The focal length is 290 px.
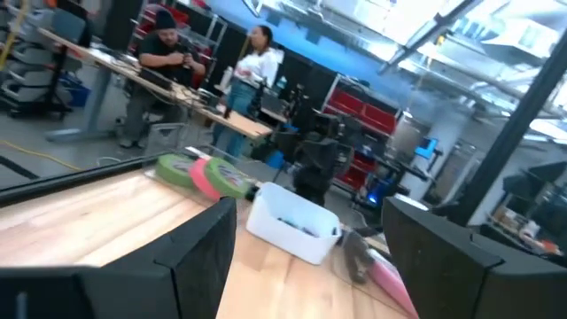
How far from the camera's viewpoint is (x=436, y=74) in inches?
173.32

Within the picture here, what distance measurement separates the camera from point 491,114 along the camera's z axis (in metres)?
4.307

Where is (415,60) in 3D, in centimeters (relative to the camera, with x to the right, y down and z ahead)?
(201.1, -158.5, 443.7)

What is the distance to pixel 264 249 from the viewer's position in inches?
22.43

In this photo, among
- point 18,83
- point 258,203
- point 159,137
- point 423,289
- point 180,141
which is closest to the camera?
point 423,289

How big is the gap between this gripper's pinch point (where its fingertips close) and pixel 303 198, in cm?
60.8

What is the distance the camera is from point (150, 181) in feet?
2.012

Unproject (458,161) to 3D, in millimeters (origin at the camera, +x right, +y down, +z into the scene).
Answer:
(2613, -13, 4313)

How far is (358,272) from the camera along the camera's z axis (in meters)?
0.621

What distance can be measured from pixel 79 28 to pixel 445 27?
11.948ft

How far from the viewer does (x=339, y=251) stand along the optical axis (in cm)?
71.4

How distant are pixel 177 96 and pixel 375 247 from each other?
196.0 cm

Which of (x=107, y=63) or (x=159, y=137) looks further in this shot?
(x=107, y=63)

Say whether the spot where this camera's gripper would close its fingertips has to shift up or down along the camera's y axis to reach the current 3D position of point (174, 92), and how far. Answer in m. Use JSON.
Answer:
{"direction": "up", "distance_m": 0.568}

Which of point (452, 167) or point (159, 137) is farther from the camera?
point (452, 167)

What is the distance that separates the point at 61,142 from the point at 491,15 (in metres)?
4.552

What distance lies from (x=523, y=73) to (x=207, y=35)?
4.395m

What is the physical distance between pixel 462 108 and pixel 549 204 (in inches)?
70.45

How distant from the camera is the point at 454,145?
4.455 meters

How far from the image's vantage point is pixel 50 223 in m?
0.385

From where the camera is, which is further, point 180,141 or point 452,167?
point 452,167

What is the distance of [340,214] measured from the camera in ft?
12.152

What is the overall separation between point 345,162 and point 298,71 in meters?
4.206

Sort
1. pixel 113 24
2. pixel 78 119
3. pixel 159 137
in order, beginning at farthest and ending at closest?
pixel 113 24 → pixel 78 119 → pixel 159 137

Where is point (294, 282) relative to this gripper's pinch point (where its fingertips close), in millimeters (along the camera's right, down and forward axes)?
(6, 195, 404)

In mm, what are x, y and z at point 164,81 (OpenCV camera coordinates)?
(-954, -633, 2243)

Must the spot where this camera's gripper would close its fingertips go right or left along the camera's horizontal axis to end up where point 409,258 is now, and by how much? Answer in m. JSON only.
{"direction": "right", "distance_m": 0.028}
